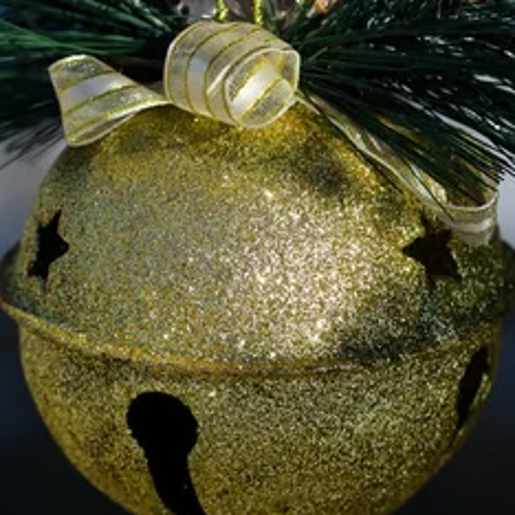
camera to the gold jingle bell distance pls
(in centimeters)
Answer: 34.0cm.
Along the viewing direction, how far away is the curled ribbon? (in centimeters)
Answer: 33.3cm.
